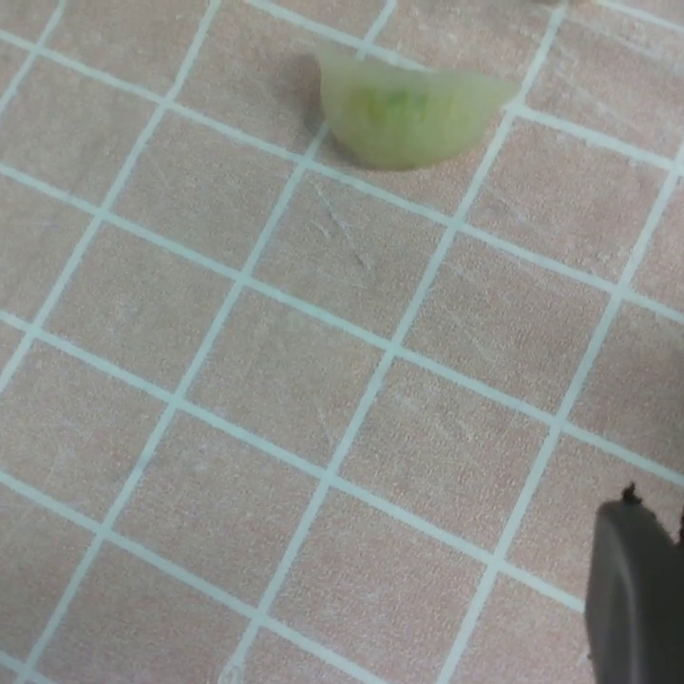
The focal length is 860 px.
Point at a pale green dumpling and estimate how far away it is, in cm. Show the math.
Position in the image: (407, 115)
Endpoints: (321, 102), (485, 132)
Span in pixels = √((485 − 321)² + (132 − 102)²) = 167 px
Real span ≈ 4.8 cm
Depth = focal length × real span ÷ span in pixels = 860 × 4.8 ÷ 167 = 24.7 cm
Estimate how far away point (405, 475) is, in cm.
23.0
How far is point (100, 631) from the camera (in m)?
0.229
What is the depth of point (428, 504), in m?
0.227
